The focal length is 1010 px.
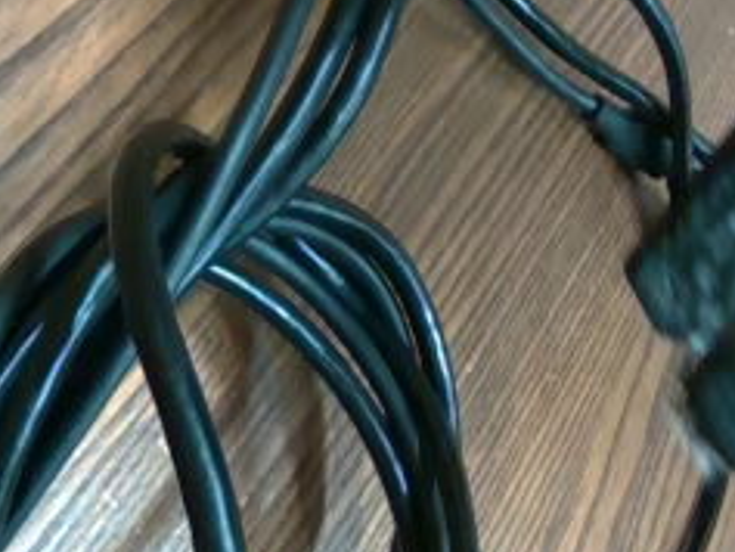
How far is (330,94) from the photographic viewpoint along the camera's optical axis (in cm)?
15.5

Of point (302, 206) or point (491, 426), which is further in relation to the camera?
point (491, 426)

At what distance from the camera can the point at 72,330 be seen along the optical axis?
5.08 inches

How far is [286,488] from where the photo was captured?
180 mm

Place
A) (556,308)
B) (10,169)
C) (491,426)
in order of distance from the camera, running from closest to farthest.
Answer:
(10,169), (491,426), (556,308)

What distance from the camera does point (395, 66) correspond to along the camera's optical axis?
208 mm

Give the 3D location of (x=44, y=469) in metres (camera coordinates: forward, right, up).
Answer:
(0.129, -0.043, -0.026)

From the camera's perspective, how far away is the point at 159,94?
165 millimetres

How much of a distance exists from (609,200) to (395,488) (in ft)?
0.401

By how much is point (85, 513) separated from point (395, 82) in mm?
107

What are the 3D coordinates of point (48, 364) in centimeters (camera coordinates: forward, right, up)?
(12.7, -4.2, -1.2)

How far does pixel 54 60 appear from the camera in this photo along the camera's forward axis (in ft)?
0.497

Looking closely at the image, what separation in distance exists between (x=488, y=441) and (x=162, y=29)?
0.369 feet

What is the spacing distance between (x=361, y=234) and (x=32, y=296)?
5.6cm

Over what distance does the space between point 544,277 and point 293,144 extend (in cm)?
10.7

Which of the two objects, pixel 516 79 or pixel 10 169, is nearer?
pixel 10 169

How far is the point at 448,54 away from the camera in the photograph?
22.0 cm

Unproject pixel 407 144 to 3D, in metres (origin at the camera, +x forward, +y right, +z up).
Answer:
(0.209, 0.007, 0.026)

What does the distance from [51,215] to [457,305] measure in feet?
0.317

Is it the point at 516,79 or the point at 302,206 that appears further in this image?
the point at 516,79

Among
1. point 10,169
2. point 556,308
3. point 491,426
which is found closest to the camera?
point 10,169

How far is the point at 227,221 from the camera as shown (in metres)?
0.143

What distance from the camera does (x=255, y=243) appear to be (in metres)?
0.154
